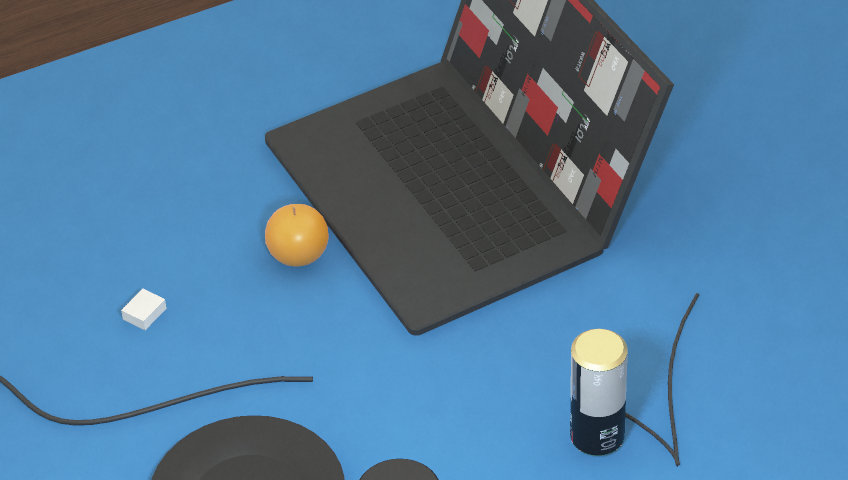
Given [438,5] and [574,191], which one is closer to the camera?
[574,191]

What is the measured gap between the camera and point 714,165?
8.797 feet

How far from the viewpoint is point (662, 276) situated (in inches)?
101.21

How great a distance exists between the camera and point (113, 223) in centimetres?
265.3

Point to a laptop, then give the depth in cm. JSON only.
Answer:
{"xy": [484, 157], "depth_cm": 268.5}

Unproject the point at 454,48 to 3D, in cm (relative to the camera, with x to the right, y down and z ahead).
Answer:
(3.4, -21.4, 277.0)

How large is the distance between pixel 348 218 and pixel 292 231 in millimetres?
92

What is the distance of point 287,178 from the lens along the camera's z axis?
269.1 centimetres

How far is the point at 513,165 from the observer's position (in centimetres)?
267.5

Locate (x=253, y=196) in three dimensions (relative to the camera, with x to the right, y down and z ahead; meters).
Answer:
(-0.184, -0.047, 2.673)

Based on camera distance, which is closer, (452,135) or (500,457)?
(500,457)

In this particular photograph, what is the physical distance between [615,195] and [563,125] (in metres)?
0.11

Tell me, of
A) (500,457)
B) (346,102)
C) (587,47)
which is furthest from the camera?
(346,102)

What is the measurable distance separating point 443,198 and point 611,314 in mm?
235

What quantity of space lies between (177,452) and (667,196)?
0.61 metres

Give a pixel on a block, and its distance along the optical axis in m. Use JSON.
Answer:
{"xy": [143, 309], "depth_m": 2.544}

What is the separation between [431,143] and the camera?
2.70 meters

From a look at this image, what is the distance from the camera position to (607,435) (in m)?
2.38

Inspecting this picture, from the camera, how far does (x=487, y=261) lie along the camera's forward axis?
2.58m
